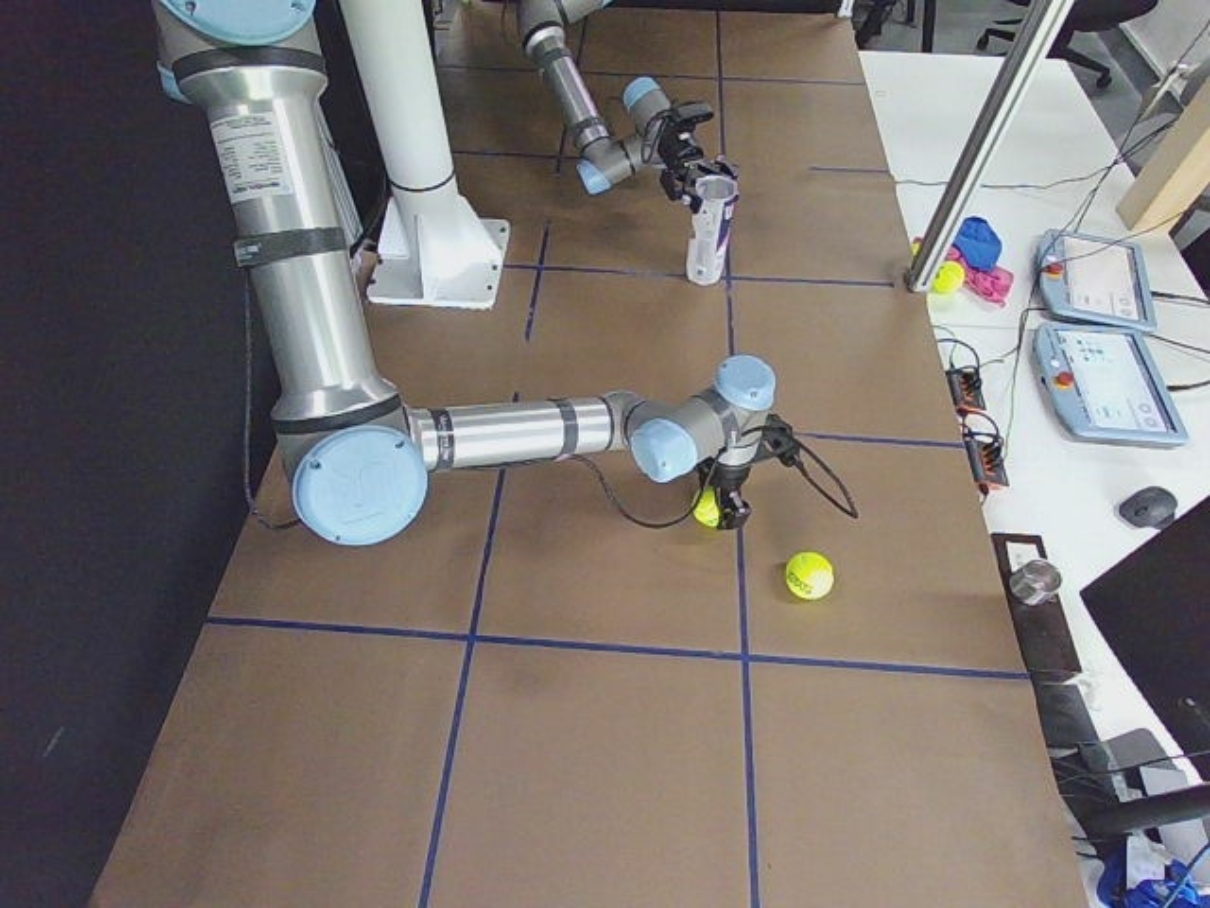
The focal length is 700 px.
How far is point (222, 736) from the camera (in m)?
0.948
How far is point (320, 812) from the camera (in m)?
0.894
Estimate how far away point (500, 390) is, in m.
1.295
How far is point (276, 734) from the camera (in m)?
0.947
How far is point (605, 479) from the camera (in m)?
1.179
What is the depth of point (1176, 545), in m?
0.834
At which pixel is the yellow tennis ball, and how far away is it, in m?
(810, 574), 1.018 m
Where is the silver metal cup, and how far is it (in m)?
(1035, 581), 1.088 m
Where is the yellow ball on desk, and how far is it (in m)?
(951, 277), 1.548 m
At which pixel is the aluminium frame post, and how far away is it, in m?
(1023, 70), 1.059 m
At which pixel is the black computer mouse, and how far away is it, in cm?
(1150, 506), 124.4 cm
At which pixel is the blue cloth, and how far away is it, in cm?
(976, 239), 168.1 cm
